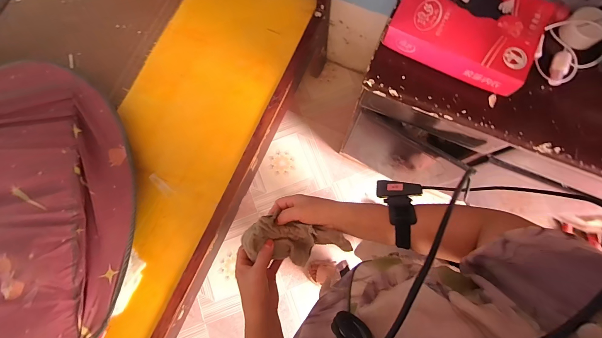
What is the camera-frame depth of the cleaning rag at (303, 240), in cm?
46.4
